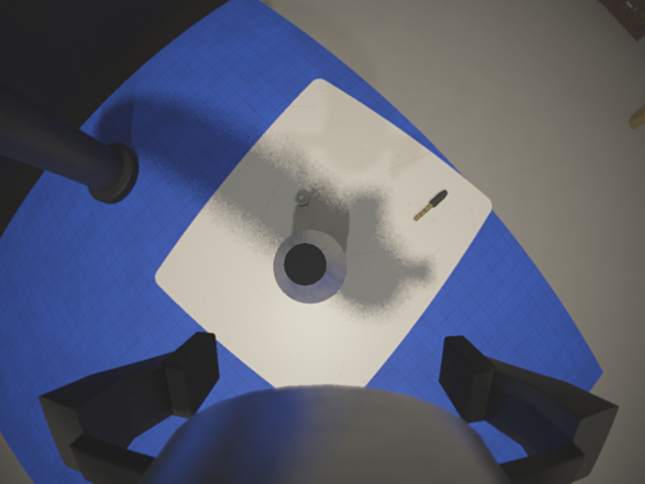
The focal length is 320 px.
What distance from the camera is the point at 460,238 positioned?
0.379 m

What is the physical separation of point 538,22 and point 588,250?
111.1cm

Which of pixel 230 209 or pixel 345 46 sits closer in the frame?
pixel 230 209

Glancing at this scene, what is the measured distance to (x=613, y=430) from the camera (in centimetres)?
85.4

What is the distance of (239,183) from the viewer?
39.6 centimetres

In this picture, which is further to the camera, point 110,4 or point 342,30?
point 342,30

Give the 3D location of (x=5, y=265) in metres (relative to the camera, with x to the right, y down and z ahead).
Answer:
(-0.592, 0.044, 0.398)

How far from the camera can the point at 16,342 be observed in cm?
38.2

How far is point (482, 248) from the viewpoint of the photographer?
0.377 metres

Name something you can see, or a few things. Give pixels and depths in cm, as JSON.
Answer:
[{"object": "nut", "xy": [301, 194], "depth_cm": 38.5}, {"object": "plug", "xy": [431, 204], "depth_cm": 37.7}, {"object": "bottle", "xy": [309, 266], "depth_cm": 22.7}]

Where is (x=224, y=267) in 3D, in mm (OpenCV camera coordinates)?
(-120, 32, 385)

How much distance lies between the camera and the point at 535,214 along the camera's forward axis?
0.977 metres

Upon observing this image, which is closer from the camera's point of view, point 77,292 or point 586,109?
point 77,292

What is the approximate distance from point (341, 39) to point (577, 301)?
1339 millimetres

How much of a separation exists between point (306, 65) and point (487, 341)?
0.446 metres

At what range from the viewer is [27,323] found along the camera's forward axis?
1.263 ft

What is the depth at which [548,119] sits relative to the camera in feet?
3.334

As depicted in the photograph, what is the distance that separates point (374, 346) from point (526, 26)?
1609 mm
